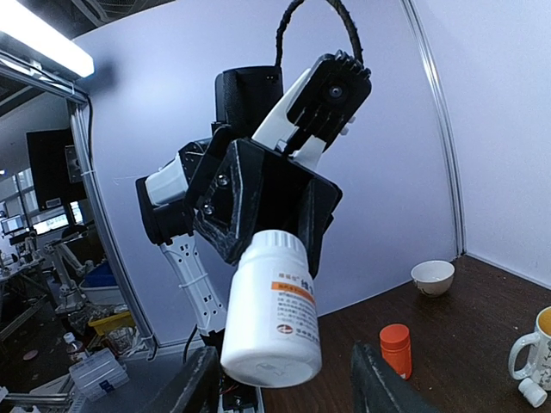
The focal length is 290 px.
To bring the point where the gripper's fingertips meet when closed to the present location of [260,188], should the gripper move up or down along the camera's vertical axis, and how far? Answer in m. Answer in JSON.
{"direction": "up", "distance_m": 0.063}

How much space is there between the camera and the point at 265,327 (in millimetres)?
82

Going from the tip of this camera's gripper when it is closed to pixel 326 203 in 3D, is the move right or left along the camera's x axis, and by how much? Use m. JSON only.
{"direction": "right", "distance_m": 0.027}

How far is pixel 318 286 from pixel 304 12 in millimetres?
763

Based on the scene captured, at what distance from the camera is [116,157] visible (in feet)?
2.156

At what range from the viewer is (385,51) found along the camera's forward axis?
0.737 meters

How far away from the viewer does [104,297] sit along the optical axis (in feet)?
2.756

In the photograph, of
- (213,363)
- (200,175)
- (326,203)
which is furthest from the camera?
(200,175)

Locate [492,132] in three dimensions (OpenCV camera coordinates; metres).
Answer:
(0.566, -0.190, 0.621)

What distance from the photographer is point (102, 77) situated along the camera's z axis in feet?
2.032

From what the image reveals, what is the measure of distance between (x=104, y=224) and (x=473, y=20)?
109.9 cm

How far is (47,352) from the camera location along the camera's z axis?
6.768 ft

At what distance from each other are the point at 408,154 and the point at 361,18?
42.6 cm

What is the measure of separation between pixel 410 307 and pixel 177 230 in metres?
0.571

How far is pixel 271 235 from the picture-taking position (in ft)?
0.390

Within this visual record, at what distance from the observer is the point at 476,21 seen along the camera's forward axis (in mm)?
529

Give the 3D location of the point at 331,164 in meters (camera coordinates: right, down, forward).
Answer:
(0.134, -0.103, 0.751)

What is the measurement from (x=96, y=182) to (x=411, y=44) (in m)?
0.992

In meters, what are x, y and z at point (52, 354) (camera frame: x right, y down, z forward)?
(-2.259, 1.493, 2.031)

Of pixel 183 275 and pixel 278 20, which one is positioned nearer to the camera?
pixel 183 275

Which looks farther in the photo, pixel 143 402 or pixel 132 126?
pixel 132 126

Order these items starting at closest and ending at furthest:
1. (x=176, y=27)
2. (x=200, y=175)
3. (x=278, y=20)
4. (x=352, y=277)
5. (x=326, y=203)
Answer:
(x=326, y=203), (x=200, y=175), (x=176, y=27), (x=278, y=20), (x=352, y=277)

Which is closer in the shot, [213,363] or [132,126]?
[213,363]

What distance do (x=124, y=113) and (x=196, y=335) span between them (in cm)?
62.5

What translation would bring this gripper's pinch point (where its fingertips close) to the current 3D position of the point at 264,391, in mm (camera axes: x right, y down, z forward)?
(-32, 322, 412)

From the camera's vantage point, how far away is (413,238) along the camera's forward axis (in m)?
0.827

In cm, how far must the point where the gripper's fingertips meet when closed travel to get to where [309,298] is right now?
2.4
